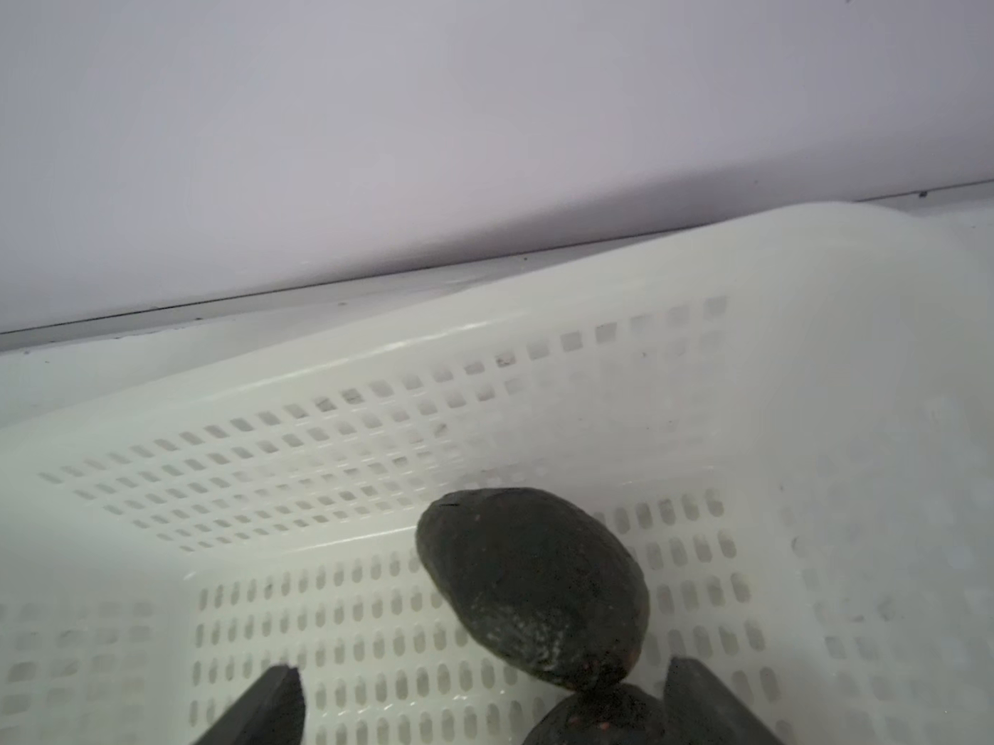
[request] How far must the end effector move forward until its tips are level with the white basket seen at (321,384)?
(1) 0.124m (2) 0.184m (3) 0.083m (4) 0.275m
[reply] (3)
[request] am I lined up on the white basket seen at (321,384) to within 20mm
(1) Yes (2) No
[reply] (2)
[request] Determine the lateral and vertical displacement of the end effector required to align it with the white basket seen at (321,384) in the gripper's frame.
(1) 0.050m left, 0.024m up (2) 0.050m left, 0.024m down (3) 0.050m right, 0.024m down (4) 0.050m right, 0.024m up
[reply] (1)
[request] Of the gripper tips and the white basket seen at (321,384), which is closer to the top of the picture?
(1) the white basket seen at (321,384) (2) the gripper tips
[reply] (1)
